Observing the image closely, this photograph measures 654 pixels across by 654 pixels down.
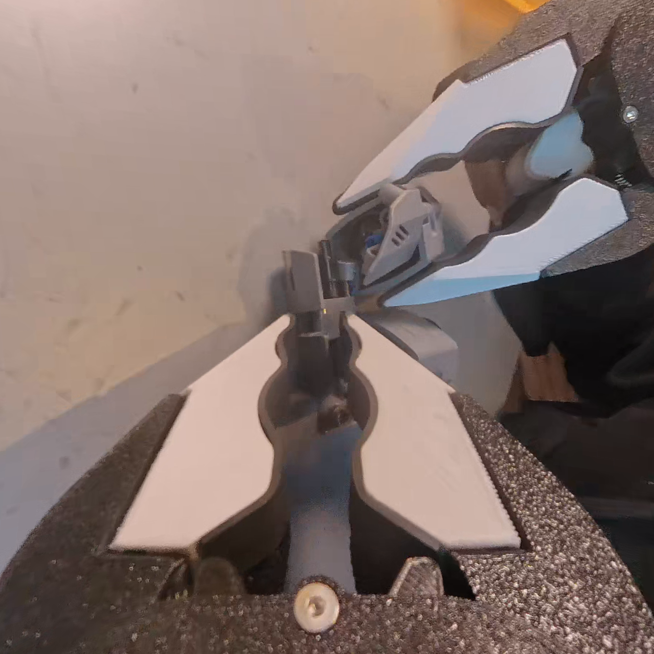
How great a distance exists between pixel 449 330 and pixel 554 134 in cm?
12.5

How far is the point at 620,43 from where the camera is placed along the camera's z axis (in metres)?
0.152

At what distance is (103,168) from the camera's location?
4.47 inches

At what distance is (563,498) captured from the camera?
0.226 feet

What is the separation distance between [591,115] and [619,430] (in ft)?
0.740

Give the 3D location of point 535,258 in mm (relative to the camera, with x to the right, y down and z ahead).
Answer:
(84, -26, 161)

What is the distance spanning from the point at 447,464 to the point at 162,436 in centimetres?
5.9

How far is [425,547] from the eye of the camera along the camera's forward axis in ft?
0.203

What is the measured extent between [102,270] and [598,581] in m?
0.128

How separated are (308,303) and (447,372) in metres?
0.063

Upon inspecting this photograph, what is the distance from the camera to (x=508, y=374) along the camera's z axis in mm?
354

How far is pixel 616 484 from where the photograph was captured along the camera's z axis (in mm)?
250

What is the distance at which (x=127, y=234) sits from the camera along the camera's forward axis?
11.7 cm

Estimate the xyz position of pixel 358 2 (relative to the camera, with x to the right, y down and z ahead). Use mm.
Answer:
(16, -161, 213)

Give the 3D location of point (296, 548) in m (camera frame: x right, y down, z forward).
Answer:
(-0.013, 0.091, 0.153)

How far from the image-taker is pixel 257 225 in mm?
153

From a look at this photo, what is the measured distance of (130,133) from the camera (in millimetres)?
120

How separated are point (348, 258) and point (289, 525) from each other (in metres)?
0.108
